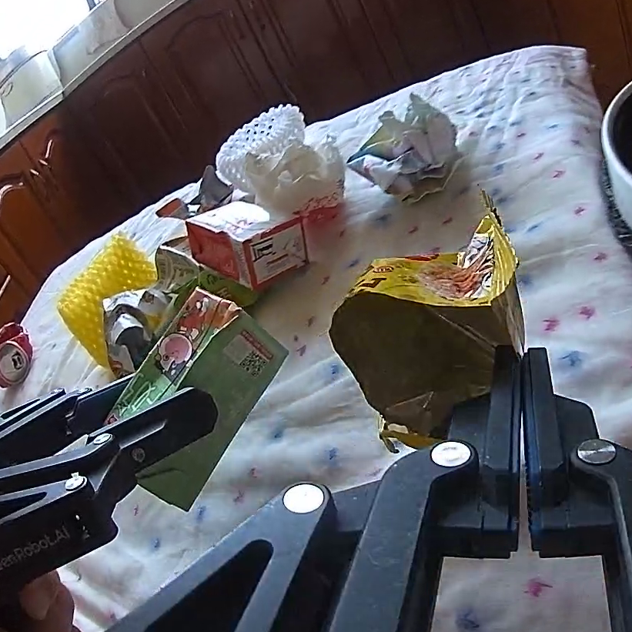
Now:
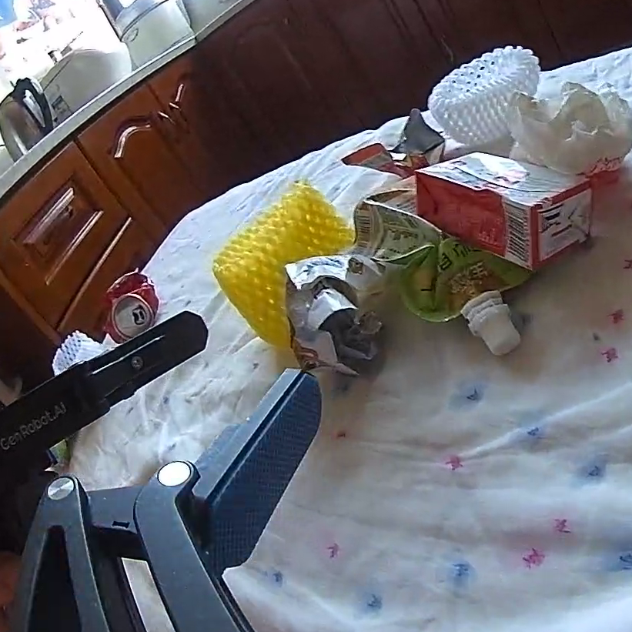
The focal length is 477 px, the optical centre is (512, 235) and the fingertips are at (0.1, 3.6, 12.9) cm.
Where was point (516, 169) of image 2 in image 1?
[258, 212]
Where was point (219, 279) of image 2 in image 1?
[63, 316]
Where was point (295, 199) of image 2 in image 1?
[112, 248]
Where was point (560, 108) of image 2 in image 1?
[277, 162]
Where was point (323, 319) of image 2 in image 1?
[118, 335]
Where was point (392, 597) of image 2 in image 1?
[167, 538]
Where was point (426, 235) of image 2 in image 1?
[196, 270]
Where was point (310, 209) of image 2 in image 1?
[123, 256]
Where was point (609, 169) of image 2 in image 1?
[326, 206]
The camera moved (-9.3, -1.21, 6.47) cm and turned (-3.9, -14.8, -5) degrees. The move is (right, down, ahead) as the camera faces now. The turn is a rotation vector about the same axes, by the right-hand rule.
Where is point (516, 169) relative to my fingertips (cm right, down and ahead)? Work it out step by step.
In image 1: (258, 212)
Lens distortion: too large to triangulate
Estimated depth: about 24.7 cm
Right of the camera = (x - centre x) * depth / focal length = (516 - 512) * 24.7 / 477 = 0.2 cm
Down from the camera = (y - centre y) * depth / focal length = (169 - 235) * 24.7 / 477 = -3.4 cm
Offset = (right, down, depth) - fingertips = (0.2, -3.4, 24.7) - (0.1, 3.6, 12.9) = (0.1, -7.0, 11.8) cm
Between the fingers? no
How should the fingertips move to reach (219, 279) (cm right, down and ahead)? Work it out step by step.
In image 1: (63, 316)
Lens distortion: too large to triangulate
Estimated depth: about 24.5 cm
Right of the camera: about -17.5 cm
Down from the camera: about 2.7 cm
Offset = (right, down, depth) - fingertips = (-17.5, 2.7, 24.5) - (0.1, 3.6, 12.9) = (-17.6, -0.9, 11.6) cm
Between the fingers? no
